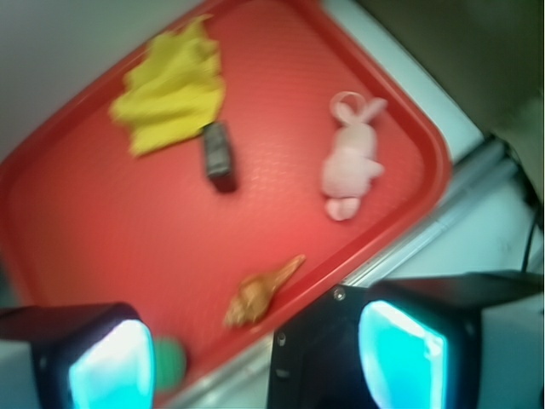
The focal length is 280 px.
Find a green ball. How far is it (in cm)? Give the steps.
Position in the image: (171, 362)
Edges: (169, 337), (171, 388)
Size in the image = √((171 - 169)² + (388 - 337)²) = 51 px
Physical size ≈ 3.9 cm
Depth = focal length × physical size / size in the image = 280 × 3.9 / 51 = 21.4 cm
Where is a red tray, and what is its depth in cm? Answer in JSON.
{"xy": [100, 225], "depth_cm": 27.3}
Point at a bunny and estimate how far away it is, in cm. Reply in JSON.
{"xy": [351, 166], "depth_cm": 22.0}
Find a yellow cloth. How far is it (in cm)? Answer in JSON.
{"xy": [174, 94], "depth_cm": 26.9}
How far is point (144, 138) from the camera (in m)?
0.275
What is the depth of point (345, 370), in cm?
21.4
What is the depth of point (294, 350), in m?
0.221
